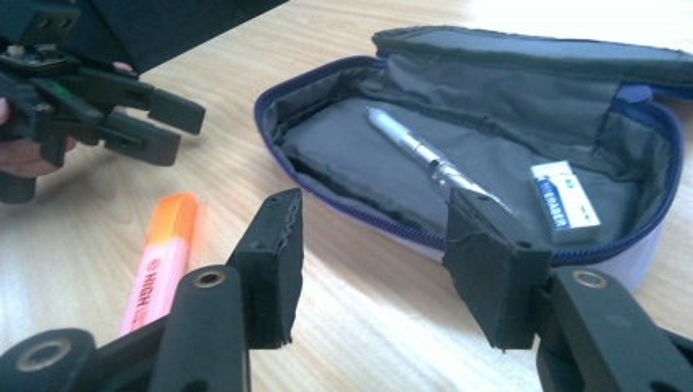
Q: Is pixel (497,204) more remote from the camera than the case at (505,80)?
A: No
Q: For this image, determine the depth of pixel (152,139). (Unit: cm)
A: 21.5 centimeters
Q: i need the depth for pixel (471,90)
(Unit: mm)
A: 237 millimeters
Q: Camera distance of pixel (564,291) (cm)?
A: 6.3 centimeters
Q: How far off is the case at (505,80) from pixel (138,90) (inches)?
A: 10.2 inches
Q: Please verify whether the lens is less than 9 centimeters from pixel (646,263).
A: No
